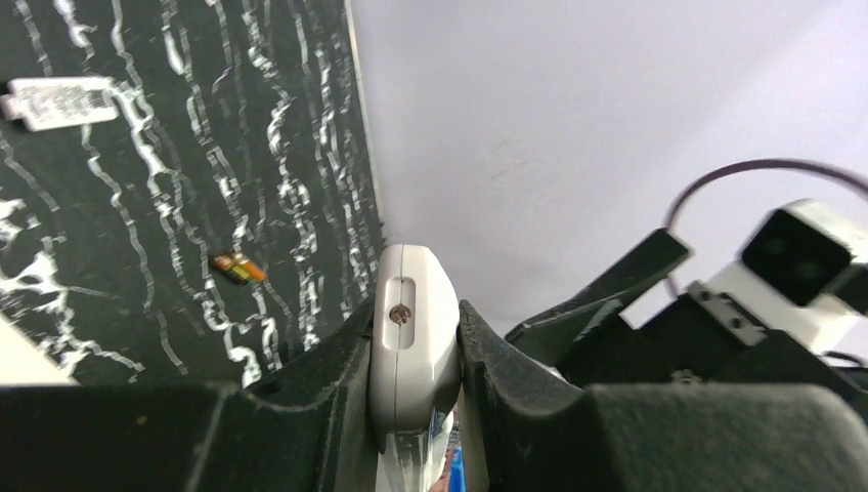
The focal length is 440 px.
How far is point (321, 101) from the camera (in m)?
0.526
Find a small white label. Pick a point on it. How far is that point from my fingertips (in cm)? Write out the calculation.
Where the fingertips would meet: at (418, 303), depth ~ 14.9 cm
Small white label: at (55, 101), depth ~ 22.7 cm
Ahead = object depth - fingertip depth = 22.7 - 14.9 = 7.8 cm
Right of the fingertips ~ -19.0 cm
Down from the fingertips ~ -9.5 cm
Total distance = sqrt(ahead**2 + right**2 + down**2) = sqrt(7.8**2 + (-19.0)**2 + (-9.5)**2) = 22.6 cm
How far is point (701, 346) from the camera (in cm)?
24.1
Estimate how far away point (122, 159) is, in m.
0.269
